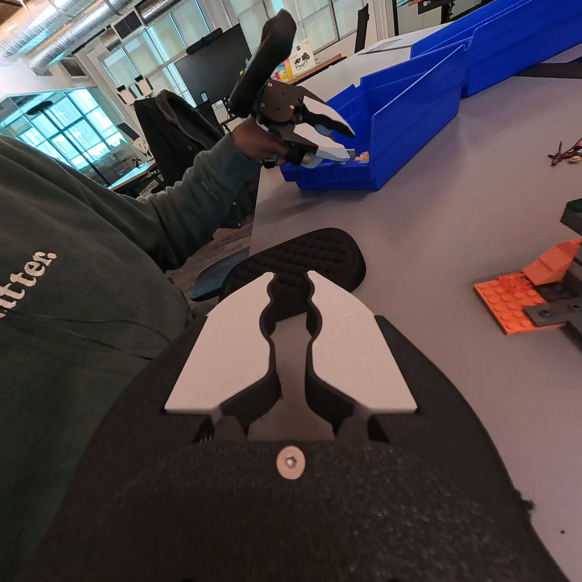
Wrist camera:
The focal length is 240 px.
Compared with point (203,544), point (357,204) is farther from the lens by 333 mm.
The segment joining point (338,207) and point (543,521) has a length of 369 mm.
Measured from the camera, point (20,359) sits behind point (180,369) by 88 mm.
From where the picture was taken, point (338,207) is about 390 mm away.
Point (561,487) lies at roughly 116 mm from the camera.
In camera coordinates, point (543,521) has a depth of 112 mm.
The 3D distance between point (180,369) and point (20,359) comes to 172 mm.
